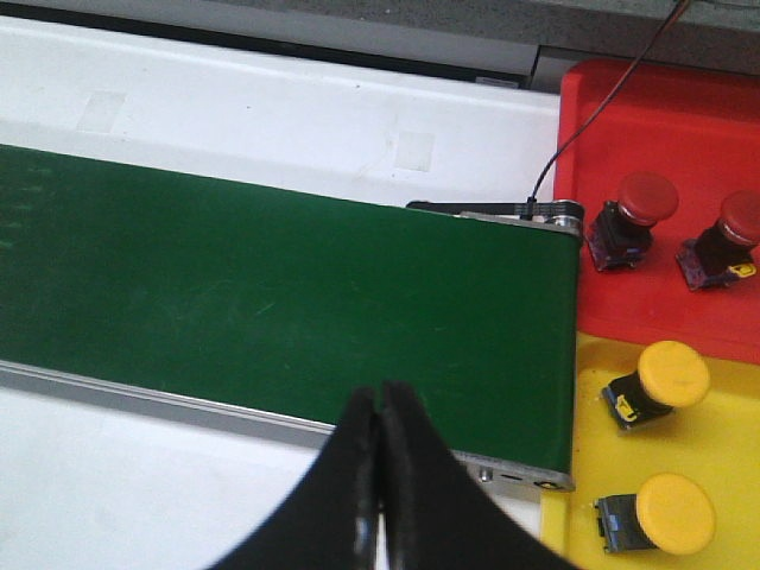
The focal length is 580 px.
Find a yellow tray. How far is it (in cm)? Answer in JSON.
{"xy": [708, 442], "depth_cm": 37.4}
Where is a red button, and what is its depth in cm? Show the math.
Pixel: (647, 196)
Edge pixels: (619, 198), (677, 198)
Apparent size = 677 − 619 = 58 px
True size ≈ 3.5 cm
Distance from the camera = focal length × true size ÷ apparent size = 580 × 3.5 ÷ 58 = 35.0 cm
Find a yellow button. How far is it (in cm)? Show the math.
Pixel: (673, 510)
Edge pixels: (646, 533), (705, 494)
Apparent size = √((705 − 646)² + (533 − 494)²) = 71 px
True size ≈ 3.6 cm
Distance from the camera = focal length × true size ÷ apparent size = 580 × 3.6 ÷ 71 = 29.4 cm
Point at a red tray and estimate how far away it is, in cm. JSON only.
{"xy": [677, 124], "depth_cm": 49.9}
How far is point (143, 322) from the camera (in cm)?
34.3
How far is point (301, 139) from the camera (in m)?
0.502
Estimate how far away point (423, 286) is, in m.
0.352
